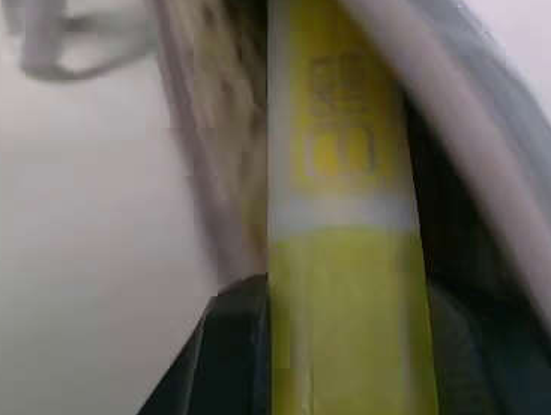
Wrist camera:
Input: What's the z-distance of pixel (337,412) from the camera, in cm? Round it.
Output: Roughly 8 cm.
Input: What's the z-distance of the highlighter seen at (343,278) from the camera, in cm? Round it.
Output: Roughly 9 cm.
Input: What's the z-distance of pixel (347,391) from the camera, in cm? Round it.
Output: Roughly 8 cm.
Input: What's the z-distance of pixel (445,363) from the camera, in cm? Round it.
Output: Roughly 8 cm.
